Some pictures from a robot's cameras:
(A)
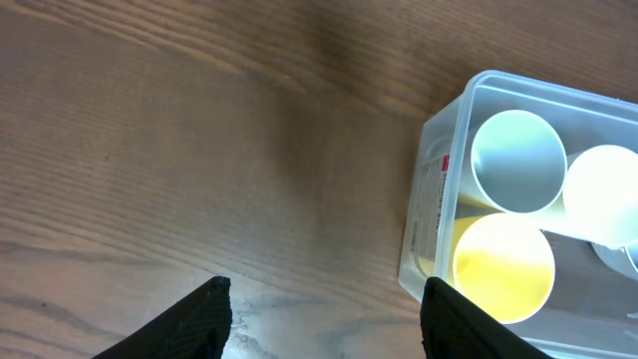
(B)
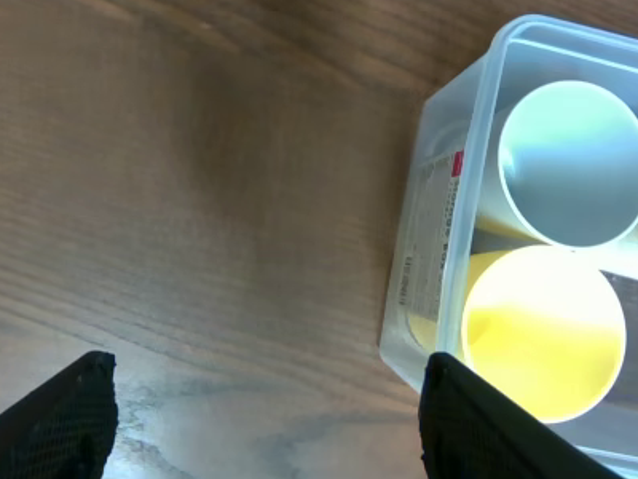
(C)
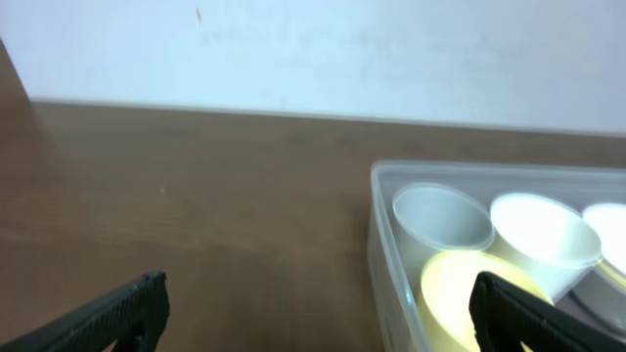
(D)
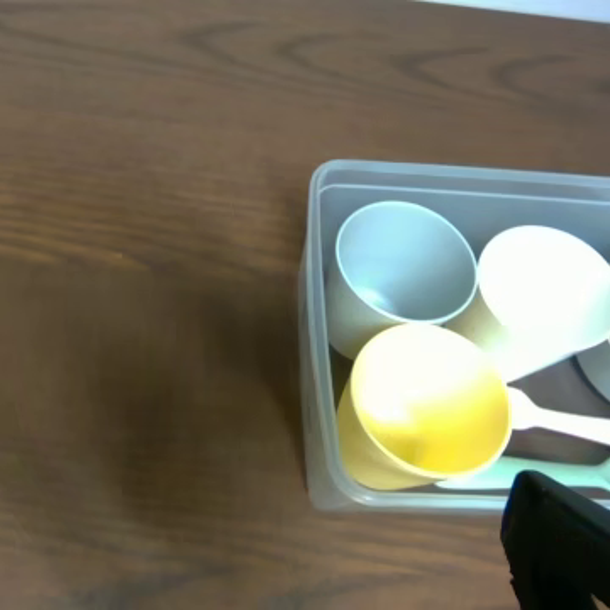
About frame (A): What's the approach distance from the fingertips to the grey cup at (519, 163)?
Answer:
Around 16.3 cm.
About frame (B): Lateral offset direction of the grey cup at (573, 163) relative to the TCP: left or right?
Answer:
Right.
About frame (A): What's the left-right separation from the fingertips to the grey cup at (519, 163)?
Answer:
Right by 15.7 cm.
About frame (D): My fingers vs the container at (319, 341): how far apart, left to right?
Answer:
Right by 4.0 cm.
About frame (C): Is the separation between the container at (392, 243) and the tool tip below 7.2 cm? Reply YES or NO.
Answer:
NO.
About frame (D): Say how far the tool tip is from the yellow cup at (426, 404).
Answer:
Around 23.3 cm.
